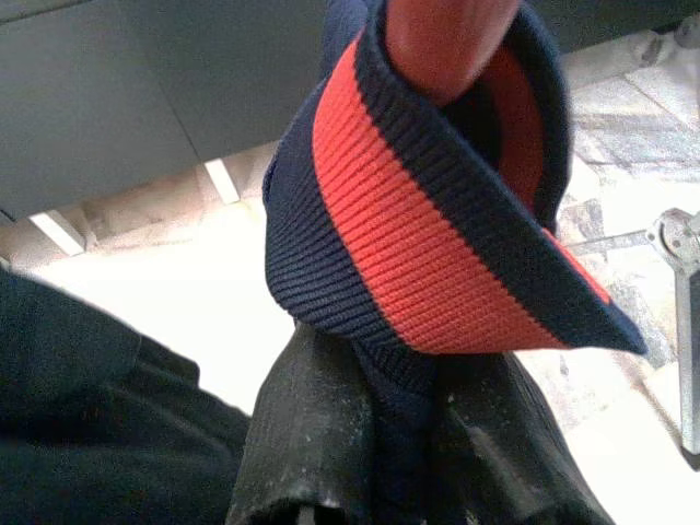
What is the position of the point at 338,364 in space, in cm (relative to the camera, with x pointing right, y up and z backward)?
(-0.2, -1.4, -6.2)

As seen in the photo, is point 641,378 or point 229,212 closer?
point 641,378

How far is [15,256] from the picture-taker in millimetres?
996

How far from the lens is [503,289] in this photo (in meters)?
0.054

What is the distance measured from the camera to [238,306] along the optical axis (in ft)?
2.849

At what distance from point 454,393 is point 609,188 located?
1.026m

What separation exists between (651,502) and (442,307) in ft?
2.534

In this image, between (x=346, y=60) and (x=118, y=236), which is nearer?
(x=346, y=60)

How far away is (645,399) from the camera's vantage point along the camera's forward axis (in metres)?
0.693

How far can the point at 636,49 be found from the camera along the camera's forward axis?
114.5 centimetres

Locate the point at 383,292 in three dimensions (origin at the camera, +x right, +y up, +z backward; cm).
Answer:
(0.4, -0.4, -5.7)

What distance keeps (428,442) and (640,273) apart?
2.991ft

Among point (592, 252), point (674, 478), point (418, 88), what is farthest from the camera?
point (592, 252)

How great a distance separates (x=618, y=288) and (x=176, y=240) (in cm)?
90.1

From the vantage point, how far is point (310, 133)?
0.061 meters

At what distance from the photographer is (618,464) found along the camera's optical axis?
64.7cm

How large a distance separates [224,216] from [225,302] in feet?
0.753

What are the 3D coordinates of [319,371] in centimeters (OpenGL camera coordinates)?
(-0.4, -1.5, -6.1)

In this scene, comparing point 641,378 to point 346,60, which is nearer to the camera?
point 346,60

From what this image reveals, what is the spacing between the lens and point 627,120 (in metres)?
1.015

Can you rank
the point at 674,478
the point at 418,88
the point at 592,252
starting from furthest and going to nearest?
the point at 592,252 > the point at 674,478 > the point at 418,88

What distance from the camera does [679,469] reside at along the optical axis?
637 mm

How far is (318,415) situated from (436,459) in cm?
2.0
